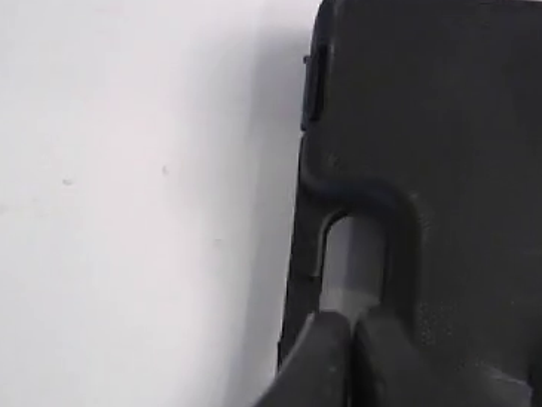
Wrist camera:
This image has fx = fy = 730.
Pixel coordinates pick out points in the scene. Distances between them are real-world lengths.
| point (34, 155)–point (297, 98) distance | 4.9 in |
| depth at point (95, 287) | 13.4 in |
| point (20, 398) distance to camera | 13.2 in |
| sensor-to-point (207, 17) distance | 14.1 in |
| distance camera to point (39, 5) | 14.4 in |
